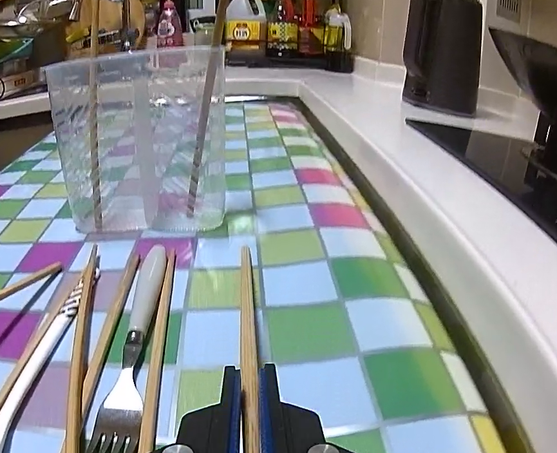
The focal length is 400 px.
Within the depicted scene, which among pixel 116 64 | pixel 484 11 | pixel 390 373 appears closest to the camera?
pixel 390 373

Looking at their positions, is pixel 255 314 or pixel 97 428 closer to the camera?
pixel 97 428

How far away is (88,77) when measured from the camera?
0.274 metres

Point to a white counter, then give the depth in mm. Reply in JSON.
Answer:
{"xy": [474, 222], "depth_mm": 262}

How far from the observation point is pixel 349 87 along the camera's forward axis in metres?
0.846

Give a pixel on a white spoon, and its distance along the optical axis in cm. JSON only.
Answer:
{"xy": [24, 382], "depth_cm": 17.2}

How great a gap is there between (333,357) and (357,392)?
1.09 inches

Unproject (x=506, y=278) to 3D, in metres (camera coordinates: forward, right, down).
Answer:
(0.200, 0.132, 0.025)

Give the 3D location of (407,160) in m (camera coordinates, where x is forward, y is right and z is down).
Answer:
(0.381, 0.130, -0.069)

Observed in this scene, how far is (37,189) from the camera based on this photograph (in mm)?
416

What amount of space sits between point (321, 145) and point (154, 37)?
1.015 meters

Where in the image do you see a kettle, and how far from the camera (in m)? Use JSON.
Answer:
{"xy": [442, 48], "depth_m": 0.641}

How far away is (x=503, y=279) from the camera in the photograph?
19.8 centimetres

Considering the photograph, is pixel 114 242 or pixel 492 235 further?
pixel 114 242

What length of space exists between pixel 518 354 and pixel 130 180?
12.14 inches

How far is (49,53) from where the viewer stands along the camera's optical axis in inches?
48.47

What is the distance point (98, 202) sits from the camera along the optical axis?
12.78 inches

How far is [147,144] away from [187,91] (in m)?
0.055

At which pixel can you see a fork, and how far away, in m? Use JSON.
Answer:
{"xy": [133, 351], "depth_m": 0.204}

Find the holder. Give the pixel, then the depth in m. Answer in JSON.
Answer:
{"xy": [140, 145], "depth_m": 0.305}

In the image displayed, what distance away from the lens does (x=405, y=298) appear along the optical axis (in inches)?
10.24

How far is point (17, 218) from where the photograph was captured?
0.354 metres
